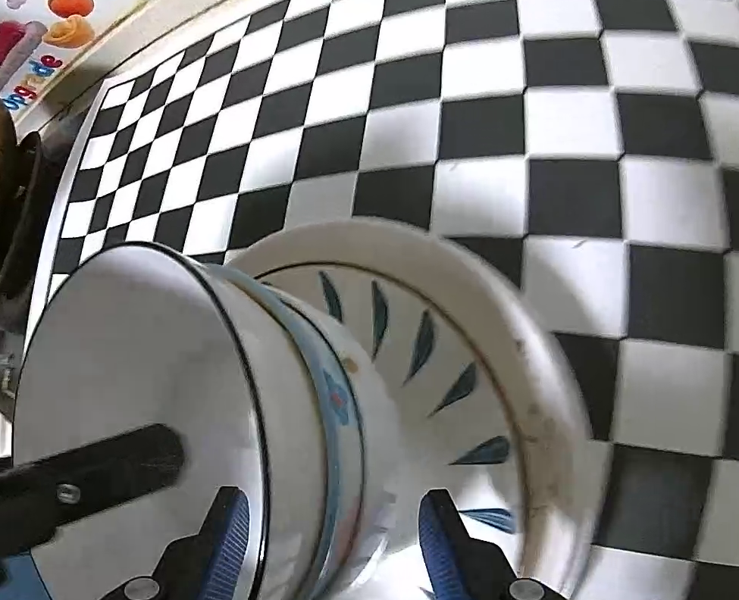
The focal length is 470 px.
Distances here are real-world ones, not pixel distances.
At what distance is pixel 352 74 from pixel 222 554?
250 millimetres

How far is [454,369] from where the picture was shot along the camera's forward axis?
14.3 centimetres

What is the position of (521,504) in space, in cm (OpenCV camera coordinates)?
(4.5, 5.7, 12.0)

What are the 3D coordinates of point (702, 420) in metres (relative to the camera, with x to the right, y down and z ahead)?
(0.119, 0.036, 0.129)

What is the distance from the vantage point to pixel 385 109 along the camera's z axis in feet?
0.755

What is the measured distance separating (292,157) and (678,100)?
0.201m

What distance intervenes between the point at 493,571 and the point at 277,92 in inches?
11.33

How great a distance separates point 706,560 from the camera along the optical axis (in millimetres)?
113

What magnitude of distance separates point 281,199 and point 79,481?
7.46 inches

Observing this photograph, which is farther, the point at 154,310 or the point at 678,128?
the point at 678,128

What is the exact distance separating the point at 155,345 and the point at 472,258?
10.5 cm

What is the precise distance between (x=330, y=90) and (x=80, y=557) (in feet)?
0.850

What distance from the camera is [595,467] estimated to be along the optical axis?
0.475ft

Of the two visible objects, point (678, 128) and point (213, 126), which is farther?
point (213, 126)

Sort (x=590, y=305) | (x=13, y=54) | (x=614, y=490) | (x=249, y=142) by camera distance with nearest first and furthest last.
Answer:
(x=614, y=490) → (x=590, y=305) → (x=249, y=142) → (x=13, y=54)

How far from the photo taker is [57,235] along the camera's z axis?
0.389 m

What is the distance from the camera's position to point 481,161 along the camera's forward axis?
19.7cm

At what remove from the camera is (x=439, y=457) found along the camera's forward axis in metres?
0.146

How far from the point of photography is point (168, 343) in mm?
139

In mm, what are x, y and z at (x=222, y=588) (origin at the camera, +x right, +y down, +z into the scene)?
(-29, 56, 76)

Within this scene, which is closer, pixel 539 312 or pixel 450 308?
pixel 450 308

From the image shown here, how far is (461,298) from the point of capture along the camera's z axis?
0.468ft

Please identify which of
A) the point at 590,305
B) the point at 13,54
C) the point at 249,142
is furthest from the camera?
the point at 13,54
